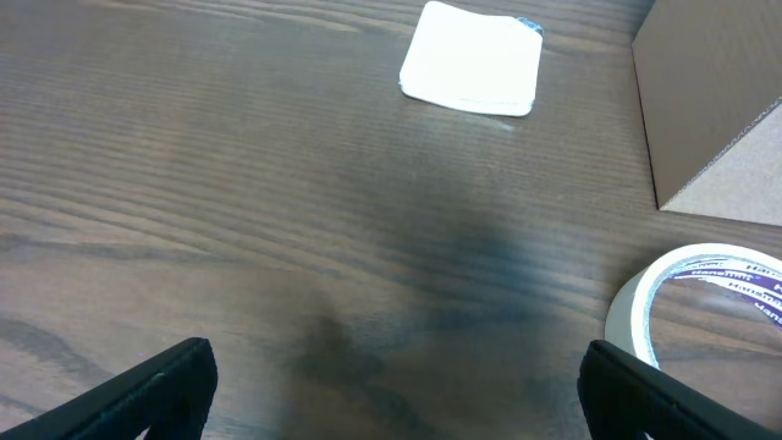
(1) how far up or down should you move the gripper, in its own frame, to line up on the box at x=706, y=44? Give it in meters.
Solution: up: 0.066
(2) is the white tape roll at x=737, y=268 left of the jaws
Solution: no
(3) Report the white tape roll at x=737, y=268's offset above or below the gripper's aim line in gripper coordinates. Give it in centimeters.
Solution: down: 2.1
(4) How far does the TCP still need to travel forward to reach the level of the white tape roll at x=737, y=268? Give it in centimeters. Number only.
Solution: 7.4
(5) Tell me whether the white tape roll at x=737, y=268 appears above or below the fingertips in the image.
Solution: above
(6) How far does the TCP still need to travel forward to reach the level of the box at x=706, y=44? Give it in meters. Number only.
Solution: 0.124
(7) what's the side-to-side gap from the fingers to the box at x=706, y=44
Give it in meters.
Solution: right: 0.142
